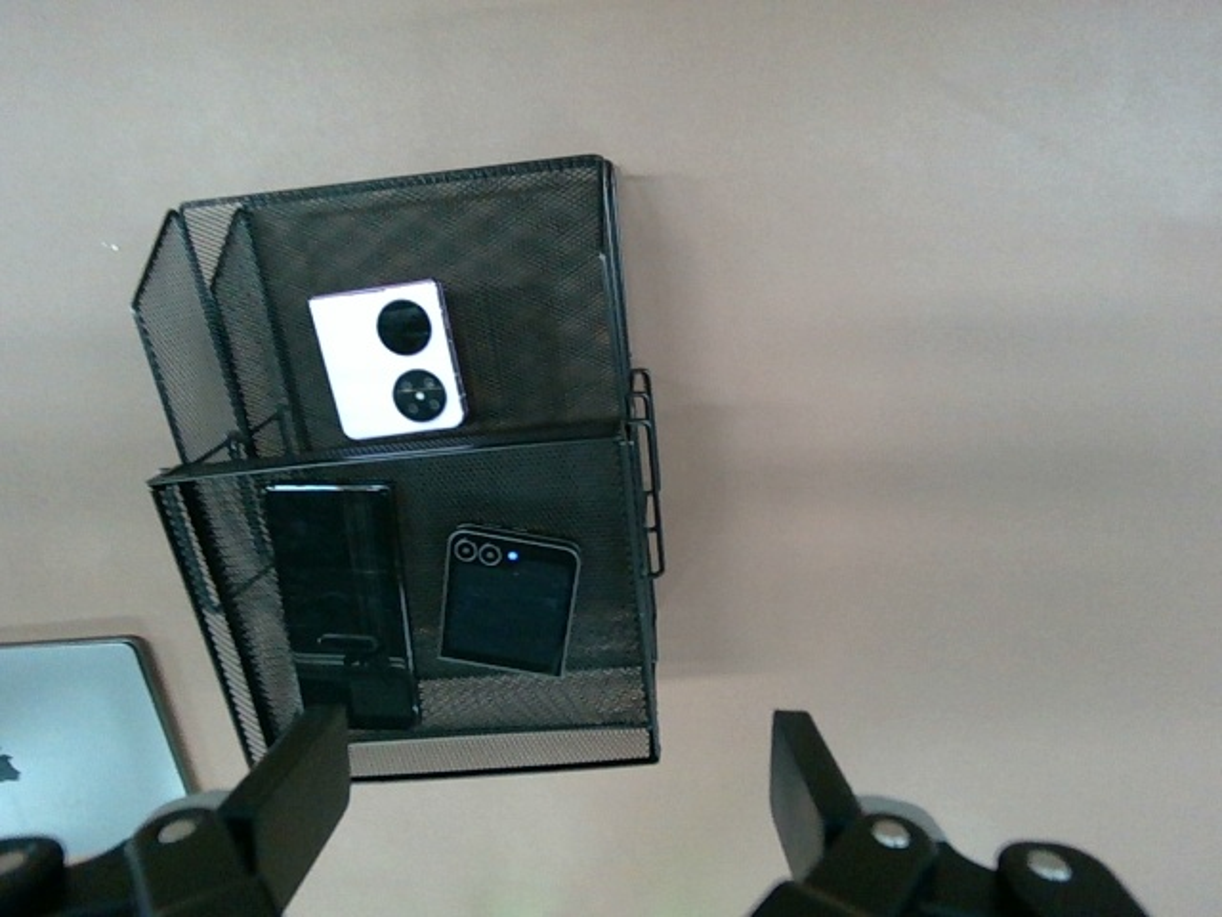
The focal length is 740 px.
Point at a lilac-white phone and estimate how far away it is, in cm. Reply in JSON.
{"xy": [386, 362], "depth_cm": 42.8}
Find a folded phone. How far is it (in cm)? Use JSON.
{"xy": [503, 598], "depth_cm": 40.9}
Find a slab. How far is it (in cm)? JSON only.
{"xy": [340, 583], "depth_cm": 41.5}
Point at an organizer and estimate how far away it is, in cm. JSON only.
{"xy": [631, 442], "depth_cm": 37.1}
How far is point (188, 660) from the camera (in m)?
0.60
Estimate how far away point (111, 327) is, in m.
0.51
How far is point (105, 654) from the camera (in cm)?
58.9
